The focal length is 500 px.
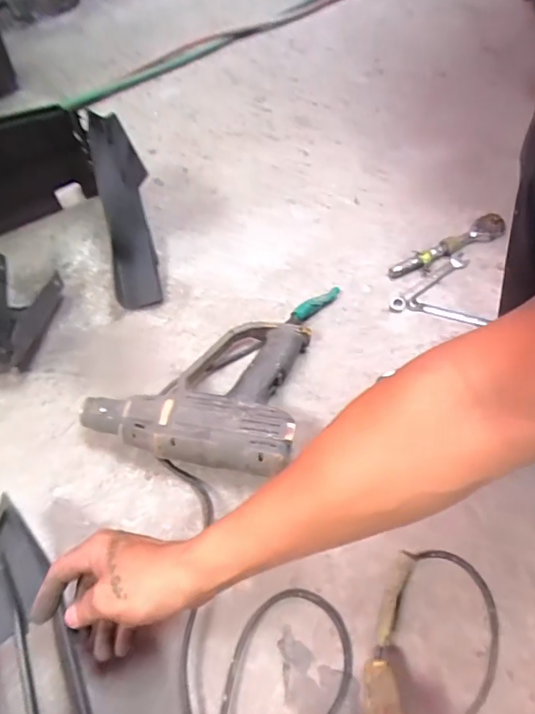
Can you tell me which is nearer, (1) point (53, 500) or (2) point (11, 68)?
(1) point (53, 500)

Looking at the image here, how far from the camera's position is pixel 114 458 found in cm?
57.4

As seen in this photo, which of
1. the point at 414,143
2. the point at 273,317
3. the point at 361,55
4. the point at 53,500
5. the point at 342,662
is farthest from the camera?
the point at 361,55

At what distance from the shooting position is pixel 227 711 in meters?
0.451

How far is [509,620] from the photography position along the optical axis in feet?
1.621

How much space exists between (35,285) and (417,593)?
0.603m

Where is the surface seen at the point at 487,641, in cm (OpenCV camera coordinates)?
(21.2, 27.5, 48.5)

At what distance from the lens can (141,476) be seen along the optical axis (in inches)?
22.22

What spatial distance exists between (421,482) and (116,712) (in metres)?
0.362

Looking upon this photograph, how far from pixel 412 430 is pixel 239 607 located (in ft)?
0.979

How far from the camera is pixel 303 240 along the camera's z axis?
0.726 meters

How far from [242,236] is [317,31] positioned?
1.689 feet

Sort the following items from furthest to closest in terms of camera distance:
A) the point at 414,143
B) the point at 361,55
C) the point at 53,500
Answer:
the point at 361,55
the point at 414,143
the point at 53,500

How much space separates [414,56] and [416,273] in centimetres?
48.6

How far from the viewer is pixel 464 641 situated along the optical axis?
1.588 feet

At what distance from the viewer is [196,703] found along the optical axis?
1.489 feet

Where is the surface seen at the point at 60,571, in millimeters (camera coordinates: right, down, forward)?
(-167, 173, 403)

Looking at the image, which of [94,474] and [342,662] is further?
[94,474]

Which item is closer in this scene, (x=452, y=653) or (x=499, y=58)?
(x=452, y=653)

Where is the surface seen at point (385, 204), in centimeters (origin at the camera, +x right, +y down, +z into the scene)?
(17.7, -22.9, 74.9)

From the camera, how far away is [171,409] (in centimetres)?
52.3

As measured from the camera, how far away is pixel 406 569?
19.69 inches

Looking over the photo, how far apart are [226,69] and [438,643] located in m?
0.906
